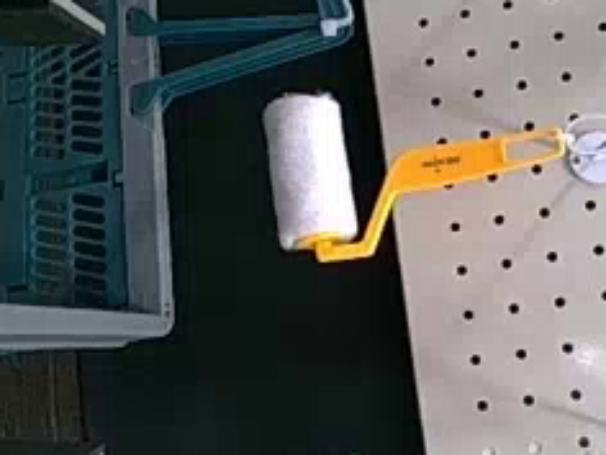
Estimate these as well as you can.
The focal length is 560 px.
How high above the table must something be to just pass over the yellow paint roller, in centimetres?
11.3 centimetres
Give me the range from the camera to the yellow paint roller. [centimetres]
29.0 centimetres
